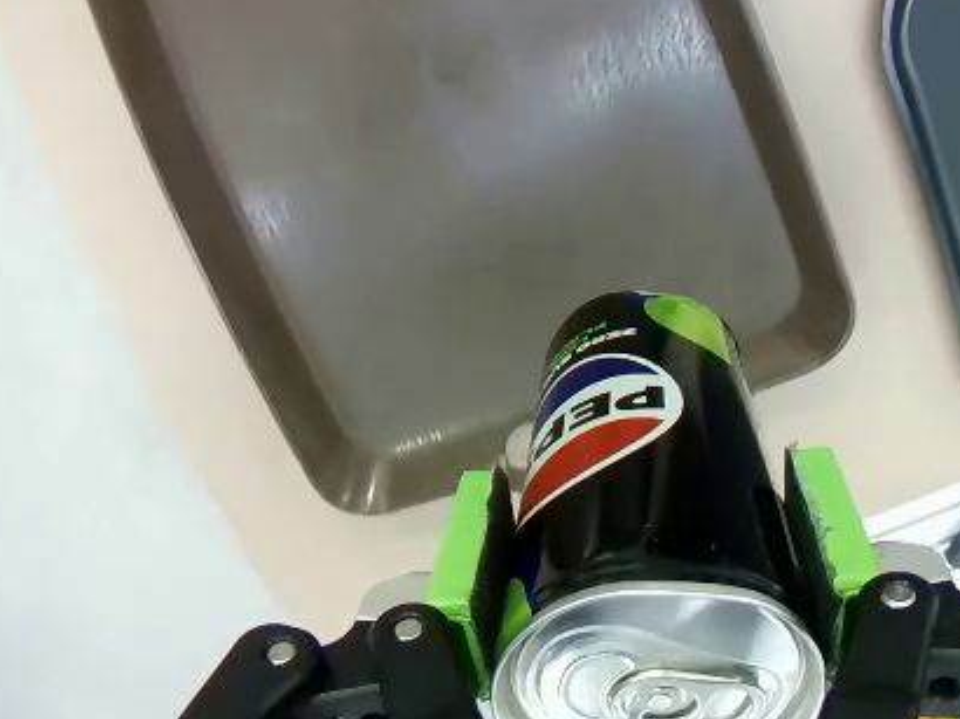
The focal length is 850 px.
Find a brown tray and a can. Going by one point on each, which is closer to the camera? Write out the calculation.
Brown tray: pixel (450, 108), depth ≈ 38.4 cm
Can: pixel (663, 666), depth ≈ 10.6 cm
Depths: 10.6 < 38.4
Answer: can
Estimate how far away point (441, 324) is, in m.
0.414
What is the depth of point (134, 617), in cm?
52.9
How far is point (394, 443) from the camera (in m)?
0.435
